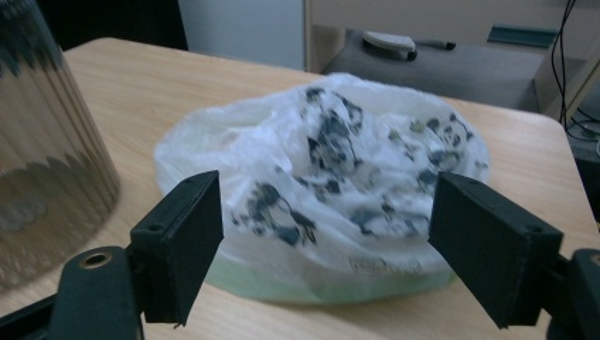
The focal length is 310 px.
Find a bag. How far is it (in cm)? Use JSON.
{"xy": [333, 170], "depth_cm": 23.0}
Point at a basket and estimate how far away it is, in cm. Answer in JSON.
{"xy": [43, 142], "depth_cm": 20.6}
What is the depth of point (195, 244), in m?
0.08
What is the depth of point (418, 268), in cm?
19.3
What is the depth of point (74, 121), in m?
0.23
